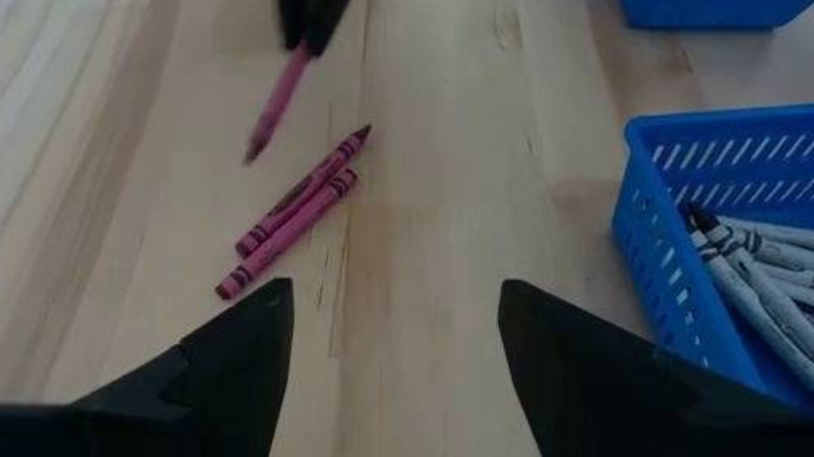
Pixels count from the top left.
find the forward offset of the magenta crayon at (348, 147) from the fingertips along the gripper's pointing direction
152 millimeters
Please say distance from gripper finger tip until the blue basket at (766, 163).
191 millimeters
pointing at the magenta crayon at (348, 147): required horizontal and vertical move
left 13 millimeters, up 0 millimeters
